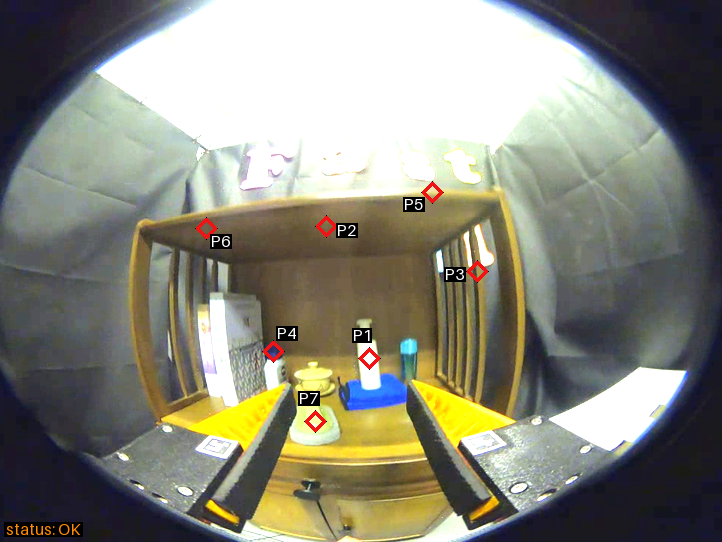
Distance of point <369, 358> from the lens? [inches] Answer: 19.5 inches.
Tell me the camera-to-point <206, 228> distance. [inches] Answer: 12.4 inches.
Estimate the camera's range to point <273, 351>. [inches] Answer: 18.0 inches.
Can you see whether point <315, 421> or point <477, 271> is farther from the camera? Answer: Point <477, 271>.
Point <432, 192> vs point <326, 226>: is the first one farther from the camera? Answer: No.
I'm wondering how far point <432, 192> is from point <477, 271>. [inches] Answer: 6.5 inches.
